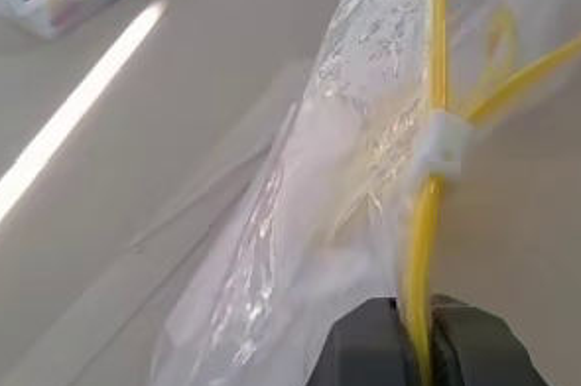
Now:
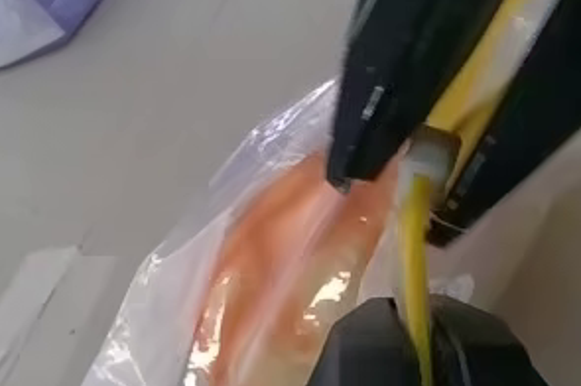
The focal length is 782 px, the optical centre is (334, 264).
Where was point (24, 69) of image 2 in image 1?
out of view
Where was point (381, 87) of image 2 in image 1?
moved
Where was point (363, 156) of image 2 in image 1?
moved
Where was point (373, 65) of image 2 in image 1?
moved
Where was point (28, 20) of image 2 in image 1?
out of view
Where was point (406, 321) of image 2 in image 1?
on the gripper
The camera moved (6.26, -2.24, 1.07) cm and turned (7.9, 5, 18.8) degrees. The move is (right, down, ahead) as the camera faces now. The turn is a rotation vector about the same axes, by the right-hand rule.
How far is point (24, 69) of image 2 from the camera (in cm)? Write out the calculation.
In image 1: out of view, so can't triangulate
Depth by eye ~ 48.0 cm
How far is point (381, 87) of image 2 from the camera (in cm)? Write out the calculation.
In image 1: it moved, so can't triangulate
Depth by eye ~ 9.0 cm
